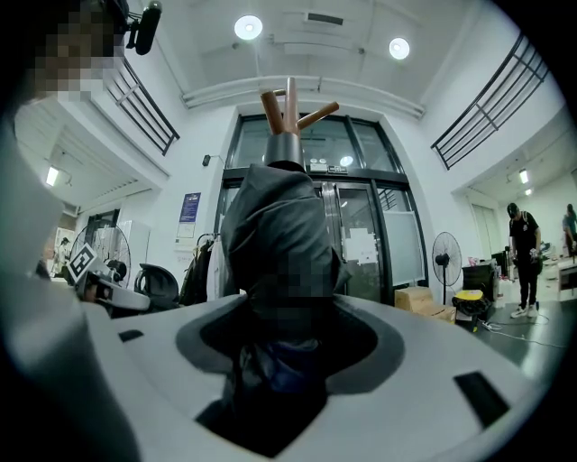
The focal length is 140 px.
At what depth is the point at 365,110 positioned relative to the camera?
7.613 ft

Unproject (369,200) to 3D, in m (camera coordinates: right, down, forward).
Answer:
(1.308, -0.462, 2.018)

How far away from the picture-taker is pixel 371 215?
77.39 inches

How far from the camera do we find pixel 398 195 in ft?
7.147

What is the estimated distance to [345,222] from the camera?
1.933 metres

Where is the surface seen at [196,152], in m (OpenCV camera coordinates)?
(-1.596, -1.324, 1.895)

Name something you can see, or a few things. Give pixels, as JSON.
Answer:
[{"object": "dark fabric", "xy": [279, 235]}]

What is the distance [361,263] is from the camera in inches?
70.41

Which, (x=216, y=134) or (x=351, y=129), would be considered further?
(x=351, y=129)

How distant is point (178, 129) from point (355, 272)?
4.231m

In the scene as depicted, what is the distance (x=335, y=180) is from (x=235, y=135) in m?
2.153

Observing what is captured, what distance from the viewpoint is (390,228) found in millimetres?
1934

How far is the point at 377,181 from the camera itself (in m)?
2.096

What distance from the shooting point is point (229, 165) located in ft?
7.116

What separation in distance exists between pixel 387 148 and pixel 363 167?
1113mm

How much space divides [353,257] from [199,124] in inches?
148.04

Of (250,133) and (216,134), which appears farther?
(250,133)

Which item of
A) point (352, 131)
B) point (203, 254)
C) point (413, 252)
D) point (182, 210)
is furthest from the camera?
point (352, 131)
